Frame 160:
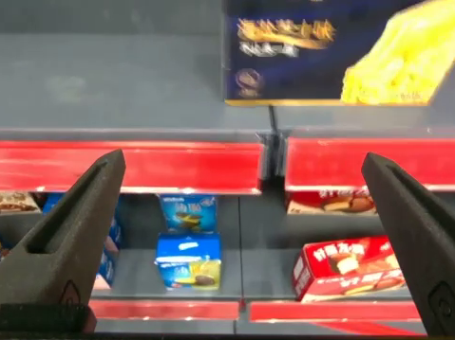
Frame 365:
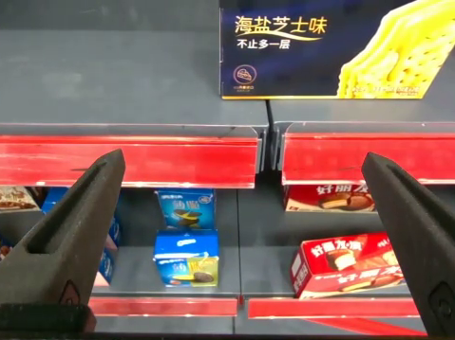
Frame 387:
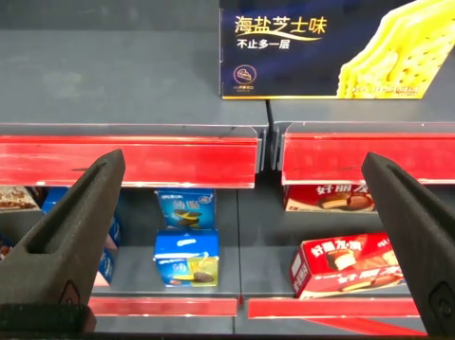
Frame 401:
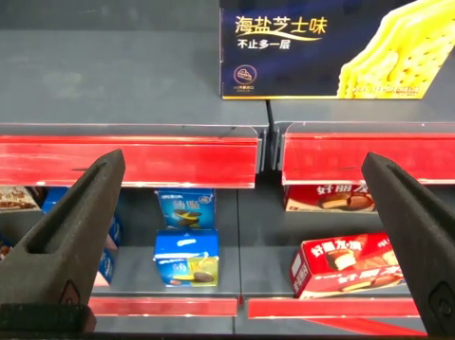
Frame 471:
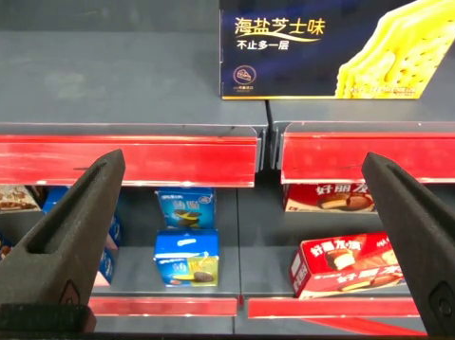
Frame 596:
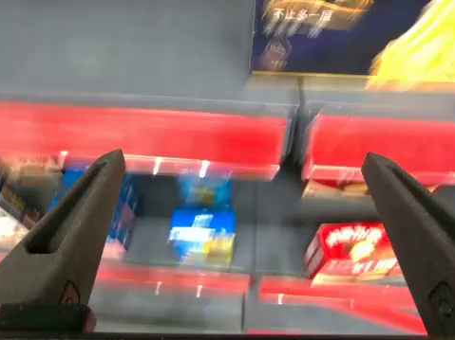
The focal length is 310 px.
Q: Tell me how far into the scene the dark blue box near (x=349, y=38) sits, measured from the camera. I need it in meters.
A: 0.204 meters.
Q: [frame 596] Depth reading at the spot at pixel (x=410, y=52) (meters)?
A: 0.209 meters.
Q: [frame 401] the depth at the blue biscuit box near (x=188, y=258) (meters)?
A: 0.467 meters.
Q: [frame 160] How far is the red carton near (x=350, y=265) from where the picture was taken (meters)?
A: 0.482 meters.
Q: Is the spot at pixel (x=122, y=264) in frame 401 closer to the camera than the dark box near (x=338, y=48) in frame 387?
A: No.
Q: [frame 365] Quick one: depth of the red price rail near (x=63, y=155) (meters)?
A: 0.230 meters.
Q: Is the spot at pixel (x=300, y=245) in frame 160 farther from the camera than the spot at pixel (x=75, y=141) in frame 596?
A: Yes.
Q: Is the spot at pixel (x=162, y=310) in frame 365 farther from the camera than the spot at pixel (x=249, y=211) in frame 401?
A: No.
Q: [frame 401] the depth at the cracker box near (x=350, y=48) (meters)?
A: 0.216 meters.
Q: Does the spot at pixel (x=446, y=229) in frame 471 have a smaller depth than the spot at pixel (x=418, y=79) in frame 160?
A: Yes.
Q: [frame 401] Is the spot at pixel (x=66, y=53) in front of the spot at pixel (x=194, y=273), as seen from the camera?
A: Yes.
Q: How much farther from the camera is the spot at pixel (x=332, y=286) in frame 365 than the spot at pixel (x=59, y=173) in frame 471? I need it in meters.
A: 0.272 meters.
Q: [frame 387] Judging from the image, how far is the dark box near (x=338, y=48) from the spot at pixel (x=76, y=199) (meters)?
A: 0.198 meters.
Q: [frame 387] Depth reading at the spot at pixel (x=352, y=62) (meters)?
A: 0.224 meters.
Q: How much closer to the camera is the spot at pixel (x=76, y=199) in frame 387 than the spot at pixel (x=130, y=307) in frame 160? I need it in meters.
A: 0.441 meters.
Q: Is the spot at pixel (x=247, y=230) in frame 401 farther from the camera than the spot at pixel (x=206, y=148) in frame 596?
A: Yes.
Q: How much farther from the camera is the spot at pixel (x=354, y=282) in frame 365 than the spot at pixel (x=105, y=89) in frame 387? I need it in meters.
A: 0.255 meters.
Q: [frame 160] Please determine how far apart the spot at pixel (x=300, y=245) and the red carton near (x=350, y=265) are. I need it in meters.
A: 0.131 meters.
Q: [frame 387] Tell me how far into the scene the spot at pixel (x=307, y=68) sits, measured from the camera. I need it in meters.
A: 0.228 meters.
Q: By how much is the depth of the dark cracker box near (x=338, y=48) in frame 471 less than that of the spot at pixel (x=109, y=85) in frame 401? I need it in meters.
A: 0.040 meters.
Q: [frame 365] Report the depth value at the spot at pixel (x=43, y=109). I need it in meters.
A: 0.240 meters.
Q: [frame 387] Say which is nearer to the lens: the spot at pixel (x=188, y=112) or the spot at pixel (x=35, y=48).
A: The spot at pixel (x=188, y=112).
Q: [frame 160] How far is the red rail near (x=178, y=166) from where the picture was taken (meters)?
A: 0.234 meters.
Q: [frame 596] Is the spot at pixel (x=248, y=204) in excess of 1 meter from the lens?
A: No.
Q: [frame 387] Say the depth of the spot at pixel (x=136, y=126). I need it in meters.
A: 0.231 meters.
